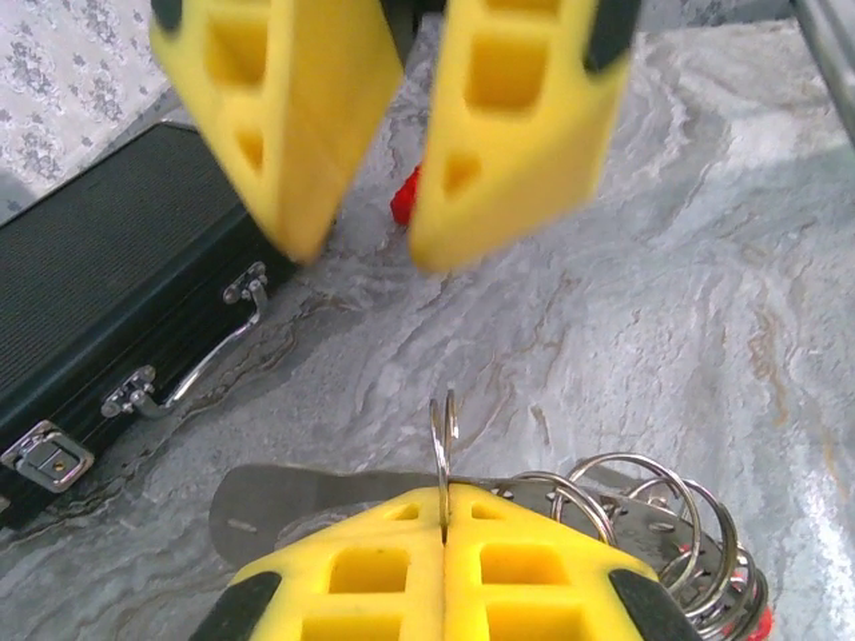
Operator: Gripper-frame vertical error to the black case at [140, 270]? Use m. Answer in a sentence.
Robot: It's 0.036m down.
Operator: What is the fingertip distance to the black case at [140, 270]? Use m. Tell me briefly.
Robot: 0.291m, roughly.
